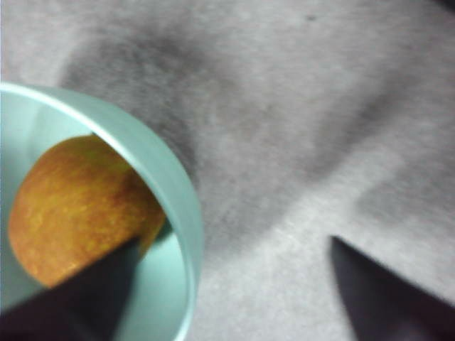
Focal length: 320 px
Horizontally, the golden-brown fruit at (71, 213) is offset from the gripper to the left.
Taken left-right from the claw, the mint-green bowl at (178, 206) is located 2 cm to the left.
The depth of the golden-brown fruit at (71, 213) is 11 cm.
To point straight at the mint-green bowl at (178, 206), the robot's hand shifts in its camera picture up.
